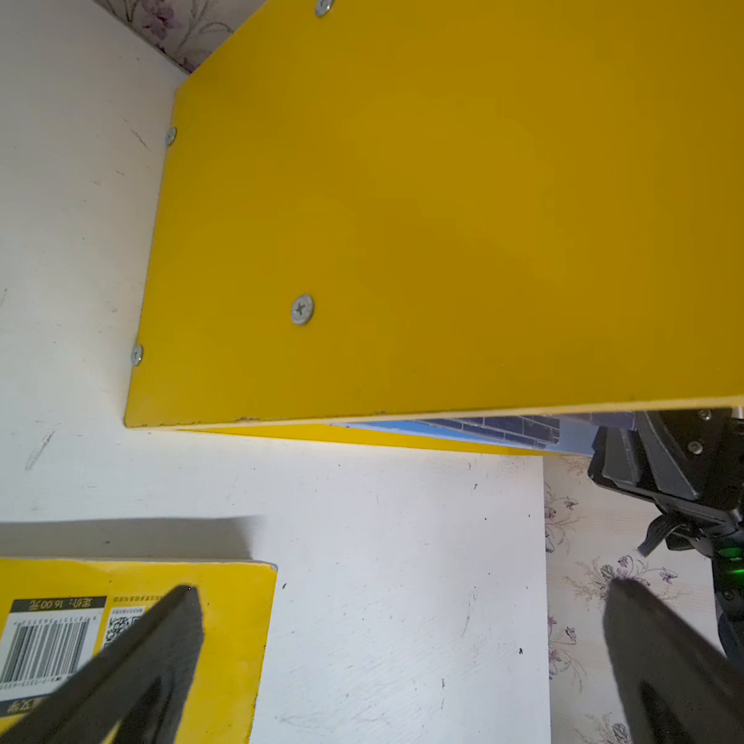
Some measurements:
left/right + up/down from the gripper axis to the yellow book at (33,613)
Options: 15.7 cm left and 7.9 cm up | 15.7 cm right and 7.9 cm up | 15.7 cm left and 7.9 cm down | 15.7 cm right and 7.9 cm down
15.7 cm left and 7.9 cm down
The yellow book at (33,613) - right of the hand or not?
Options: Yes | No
No
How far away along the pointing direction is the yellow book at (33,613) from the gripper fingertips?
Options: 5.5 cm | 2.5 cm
5.5 cm
